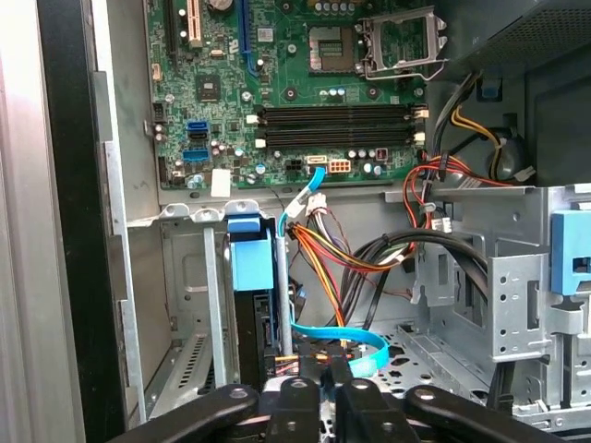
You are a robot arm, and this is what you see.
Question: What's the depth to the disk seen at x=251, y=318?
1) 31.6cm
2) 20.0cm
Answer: 2

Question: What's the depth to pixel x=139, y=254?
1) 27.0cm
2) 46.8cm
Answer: 1

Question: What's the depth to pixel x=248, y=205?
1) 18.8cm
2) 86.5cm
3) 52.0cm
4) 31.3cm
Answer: 1

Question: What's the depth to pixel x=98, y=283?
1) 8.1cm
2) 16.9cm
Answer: 2

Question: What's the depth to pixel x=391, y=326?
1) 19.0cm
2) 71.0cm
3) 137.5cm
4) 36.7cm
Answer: 4

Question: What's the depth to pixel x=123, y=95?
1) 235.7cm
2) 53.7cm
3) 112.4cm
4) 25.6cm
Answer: 4

